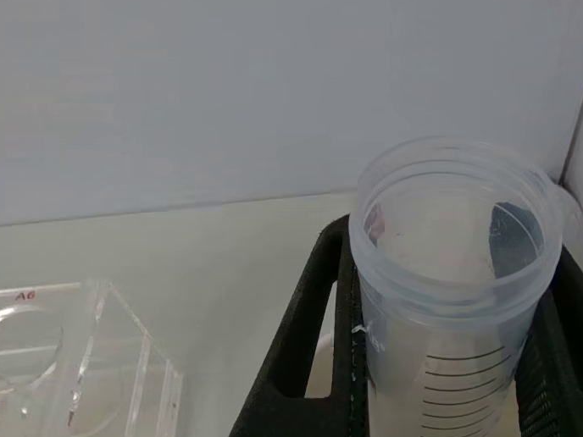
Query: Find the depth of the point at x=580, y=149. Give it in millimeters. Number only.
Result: 259
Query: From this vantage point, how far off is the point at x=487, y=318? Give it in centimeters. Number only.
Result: 8.5
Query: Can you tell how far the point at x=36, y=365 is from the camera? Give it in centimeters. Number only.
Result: 20.5
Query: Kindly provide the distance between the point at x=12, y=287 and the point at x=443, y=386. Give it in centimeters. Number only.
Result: 25.4
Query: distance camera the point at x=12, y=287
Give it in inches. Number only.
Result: 11.6
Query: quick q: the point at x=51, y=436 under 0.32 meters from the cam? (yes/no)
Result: Yes
